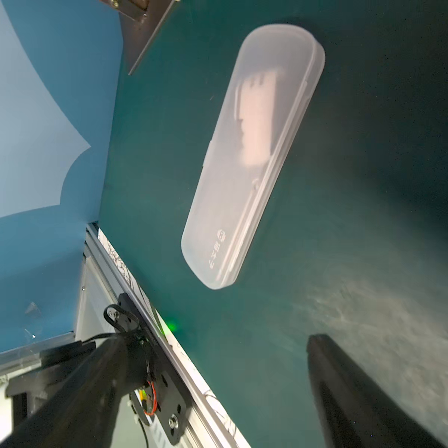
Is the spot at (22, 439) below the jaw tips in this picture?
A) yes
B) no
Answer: A
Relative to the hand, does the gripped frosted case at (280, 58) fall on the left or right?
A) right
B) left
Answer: A
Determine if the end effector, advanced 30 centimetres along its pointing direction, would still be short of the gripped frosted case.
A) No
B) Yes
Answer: A
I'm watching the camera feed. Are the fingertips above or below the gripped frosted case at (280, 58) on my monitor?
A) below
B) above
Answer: A
